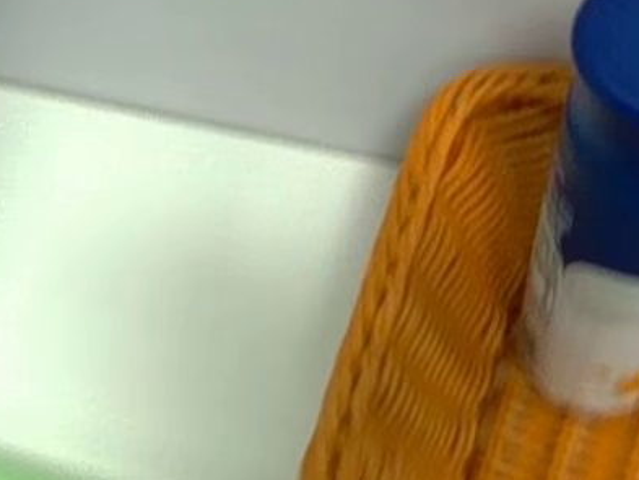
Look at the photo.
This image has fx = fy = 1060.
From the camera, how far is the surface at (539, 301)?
~0.344 m
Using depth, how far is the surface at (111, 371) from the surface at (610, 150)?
~0.235 m
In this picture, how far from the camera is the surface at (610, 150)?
~0.257 m
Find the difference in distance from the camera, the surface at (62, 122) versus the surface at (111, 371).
~0.064 m
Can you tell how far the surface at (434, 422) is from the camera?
~0.354 m
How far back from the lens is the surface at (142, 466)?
~0.399 m
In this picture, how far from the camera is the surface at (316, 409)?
~0.404 m
